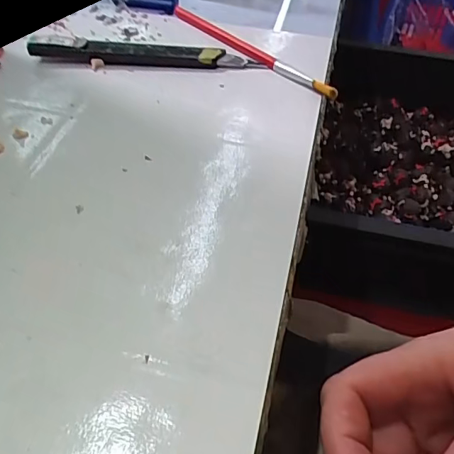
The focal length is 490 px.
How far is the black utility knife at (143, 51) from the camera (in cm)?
30.0
